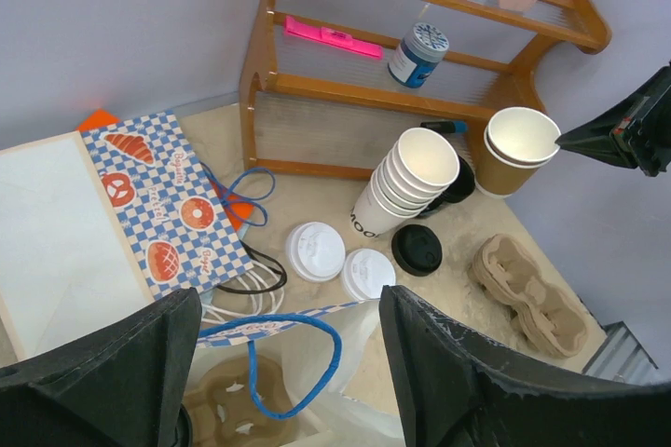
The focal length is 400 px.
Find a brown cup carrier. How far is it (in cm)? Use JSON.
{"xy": [552, 323], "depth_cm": 67.5}
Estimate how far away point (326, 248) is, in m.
0.592
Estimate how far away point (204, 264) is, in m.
0.517
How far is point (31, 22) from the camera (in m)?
0.418
